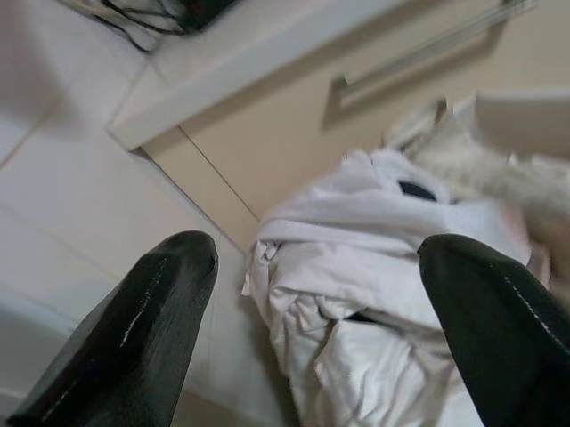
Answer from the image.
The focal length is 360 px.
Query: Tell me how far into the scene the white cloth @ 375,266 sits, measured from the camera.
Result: ~0.300 metres
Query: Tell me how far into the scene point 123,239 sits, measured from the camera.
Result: ~0.363 metres
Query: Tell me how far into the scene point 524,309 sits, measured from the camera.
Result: ~0.063 metres
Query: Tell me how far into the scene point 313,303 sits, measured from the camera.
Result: ~0.313 metres
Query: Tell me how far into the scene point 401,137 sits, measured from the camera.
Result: ~0.382 metres
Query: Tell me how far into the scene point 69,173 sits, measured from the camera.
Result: ~0.329 metres
